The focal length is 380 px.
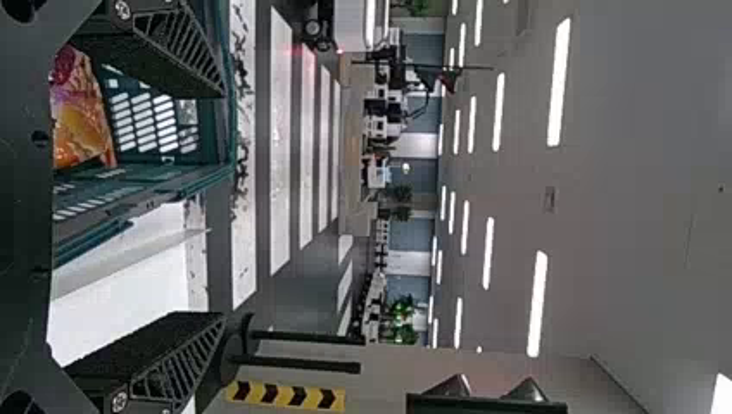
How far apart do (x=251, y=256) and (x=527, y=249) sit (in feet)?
11.00

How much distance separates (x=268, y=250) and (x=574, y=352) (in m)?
2.80

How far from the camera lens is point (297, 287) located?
414.5 centimetres

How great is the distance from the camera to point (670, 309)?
2.17 m

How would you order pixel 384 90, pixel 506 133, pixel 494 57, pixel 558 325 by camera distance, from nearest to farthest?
pixel 558 325 → pixel 506 133 → pixel 494 57 → pixel 384 90

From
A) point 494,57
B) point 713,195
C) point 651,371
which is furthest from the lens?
point 494,57

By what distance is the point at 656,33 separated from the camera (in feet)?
7.94

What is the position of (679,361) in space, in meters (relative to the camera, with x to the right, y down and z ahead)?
(1.752, 0.877, 2.077)

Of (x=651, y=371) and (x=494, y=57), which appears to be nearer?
(x=651, y=371)

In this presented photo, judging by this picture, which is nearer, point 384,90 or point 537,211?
point 537,211

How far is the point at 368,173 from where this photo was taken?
29.787ft

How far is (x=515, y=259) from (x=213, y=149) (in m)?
5.13

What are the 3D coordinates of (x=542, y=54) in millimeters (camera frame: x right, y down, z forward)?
(2081, -1782, 4382)

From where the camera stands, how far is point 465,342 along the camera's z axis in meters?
7.78

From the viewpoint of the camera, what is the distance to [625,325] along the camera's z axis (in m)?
2.56

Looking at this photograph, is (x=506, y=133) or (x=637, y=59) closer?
(x=637, y=59)

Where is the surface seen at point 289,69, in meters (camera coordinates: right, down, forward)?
(-0.724, -1.275, 3.512)

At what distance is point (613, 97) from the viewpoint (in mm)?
2876

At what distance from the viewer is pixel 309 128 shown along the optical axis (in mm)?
4393

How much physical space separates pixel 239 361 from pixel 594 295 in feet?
8.94

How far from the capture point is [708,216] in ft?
6.36

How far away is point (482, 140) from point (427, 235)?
7057 mm

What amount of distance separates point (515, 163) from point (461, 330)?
4515 millimetres
